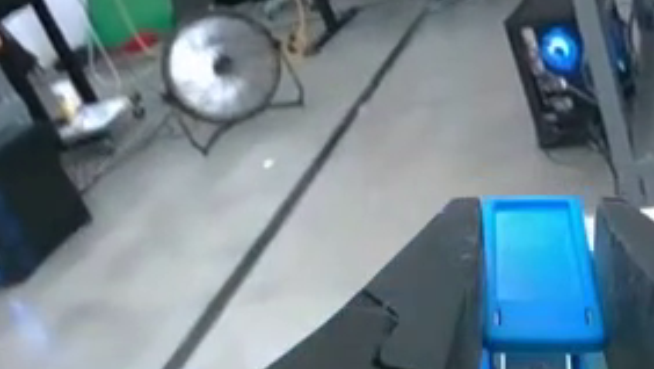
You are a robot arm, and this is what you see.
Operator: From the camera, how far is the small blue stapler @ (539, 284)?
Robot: 101mm
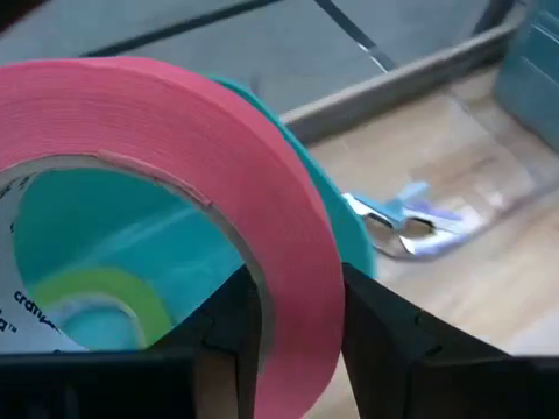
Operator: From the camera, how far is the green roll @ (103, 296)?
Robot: 264mm
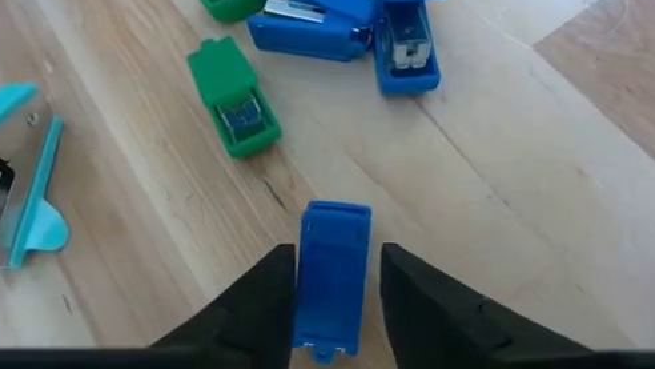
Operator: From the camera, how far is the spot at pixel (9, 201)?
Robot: 124mm
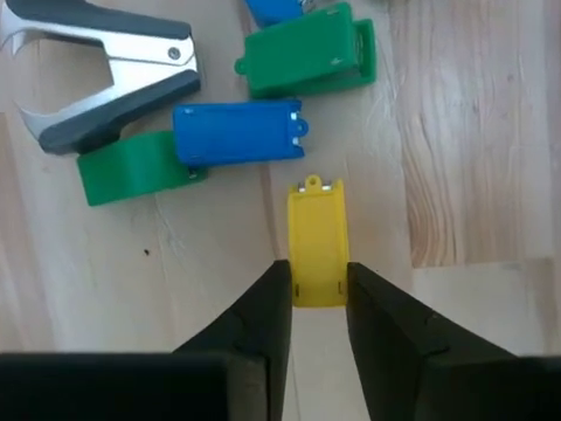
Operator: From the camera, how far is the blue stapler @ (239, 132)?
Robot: 109mm
